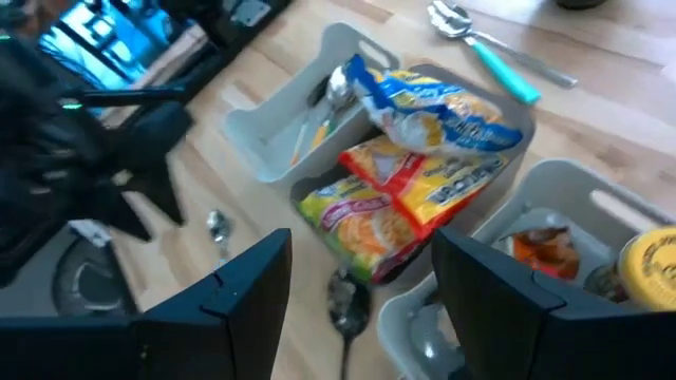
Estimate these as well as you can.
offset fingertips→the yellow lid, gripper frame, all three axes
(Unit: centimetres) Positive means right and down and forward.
(13.5, 3.4, 3.9)
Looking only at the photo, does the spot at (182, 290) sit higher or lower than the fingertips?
lower
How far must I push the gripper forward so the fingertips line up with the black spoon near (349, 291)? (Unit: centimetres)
17.1
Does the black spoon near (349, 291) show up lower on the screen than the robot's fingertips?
yes
